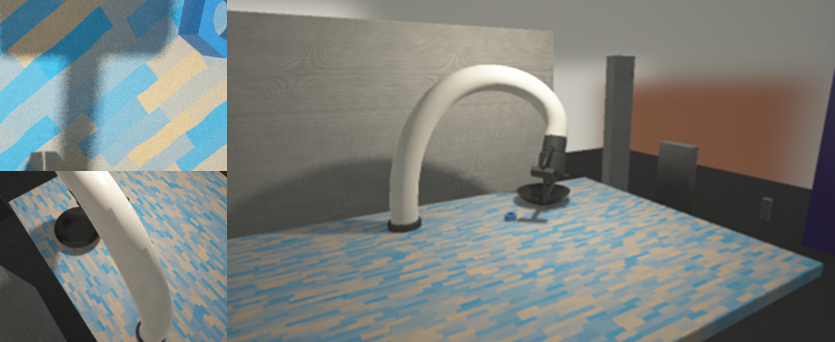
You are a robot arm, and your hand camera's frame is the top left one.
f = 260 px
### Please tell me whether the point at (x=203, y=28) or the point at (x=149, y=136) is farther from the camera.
the point at (x=149, y=136)

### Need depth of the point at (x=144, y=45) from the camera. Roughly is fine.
approx. 138 mm

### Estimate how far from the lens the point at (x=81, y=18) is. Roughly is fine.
approx. 126 mm

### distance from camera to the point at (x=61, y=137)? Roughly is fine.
approx. 134 mm

